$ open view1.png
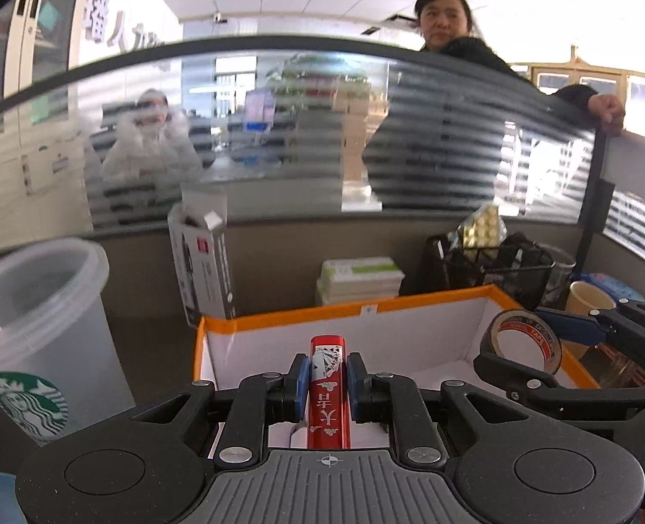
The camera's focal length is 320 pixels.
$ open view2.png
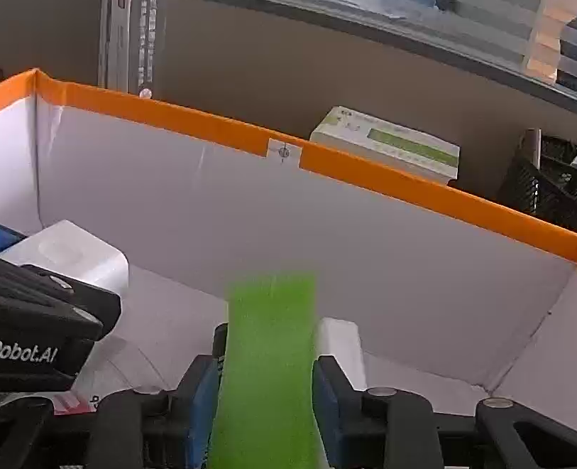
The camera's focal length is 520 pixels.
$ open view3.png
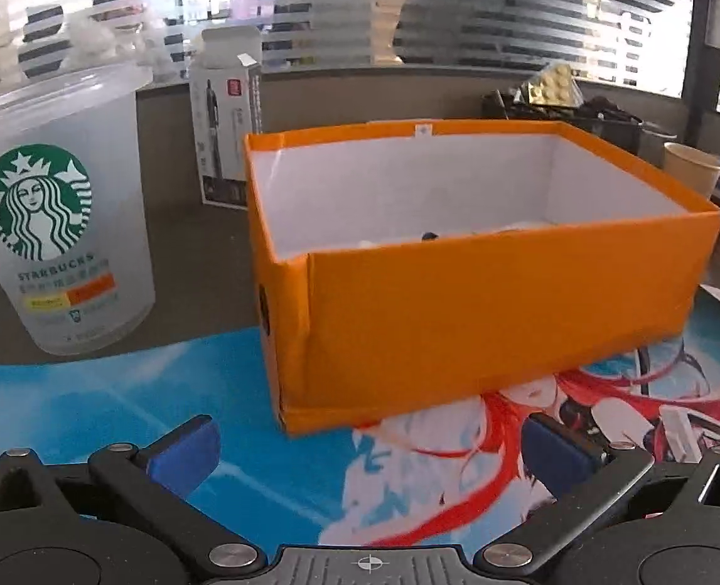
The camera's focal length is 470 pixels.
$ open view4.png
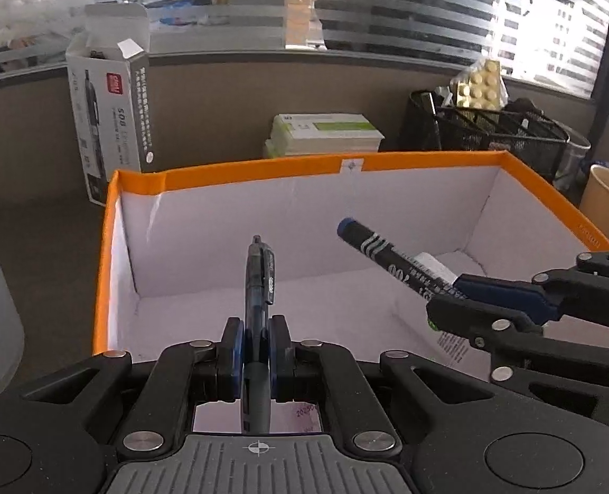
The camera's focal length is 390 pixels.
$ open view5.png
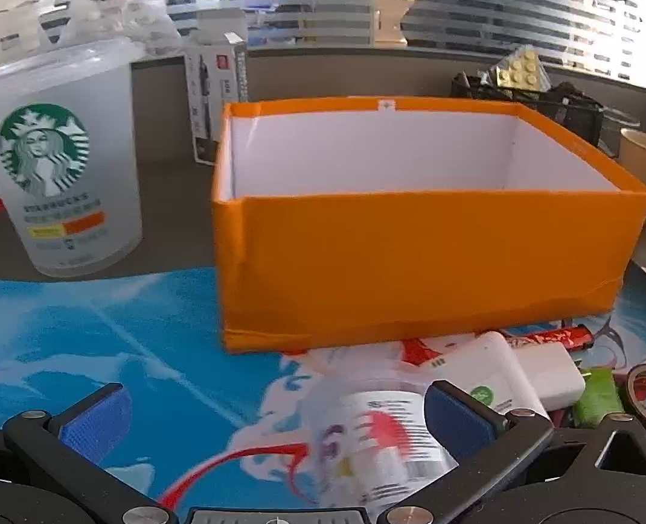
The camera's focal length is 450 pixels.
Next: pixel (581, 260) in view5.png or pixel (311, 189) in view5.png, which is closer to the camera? pixel (581, 260) in view5.png
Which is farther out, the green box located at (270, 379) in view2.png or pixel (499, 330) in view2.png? pixel (499, 330) in view2.png
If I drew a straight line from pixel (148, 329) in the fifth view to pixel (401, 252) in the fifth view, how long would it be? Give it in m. 0.173 m
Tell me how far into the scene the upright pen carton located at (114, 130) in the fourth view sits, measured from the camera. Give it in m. 0.271 m
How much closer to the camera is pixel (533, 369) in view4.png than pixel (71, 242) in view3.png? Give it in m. 0.127 m
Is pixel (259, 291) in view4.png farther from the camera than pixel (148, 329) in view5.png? no
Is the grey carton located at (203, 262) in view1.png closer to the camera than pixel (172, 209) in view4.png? no
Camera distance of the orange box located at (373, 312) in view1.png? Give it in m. 0.278 m
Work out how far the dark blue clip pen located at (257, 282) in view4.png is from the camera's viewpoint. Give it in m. 0.142 m
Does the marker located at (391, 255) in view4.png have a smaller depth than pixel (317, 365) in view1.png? no
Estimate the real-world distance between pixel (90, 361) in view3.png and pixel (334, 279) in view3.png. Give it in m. 0.198 m
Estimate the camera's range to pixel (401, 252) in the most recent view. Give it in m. 0.238 m
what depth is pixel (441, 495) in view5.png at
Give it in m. 0.065 m
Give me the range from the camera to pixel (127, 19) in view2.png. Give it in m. 0.309 m
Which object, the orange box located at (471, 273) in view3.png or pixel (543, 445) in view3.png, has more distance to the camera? the orange box located at (471, 273) in view3.png
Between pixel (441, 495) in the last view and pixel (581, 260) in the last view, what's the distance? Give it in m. 0.254 m
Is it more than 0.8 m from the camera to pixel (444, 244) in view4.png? no
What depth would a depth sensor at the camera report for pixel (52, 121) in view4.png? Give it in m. 0.294 m
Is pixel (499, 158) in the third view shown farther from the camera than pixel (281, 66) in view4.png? yes
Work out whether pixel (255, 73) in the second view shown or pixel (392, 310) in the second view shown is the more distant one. pixel (255, 73) in the second view shown
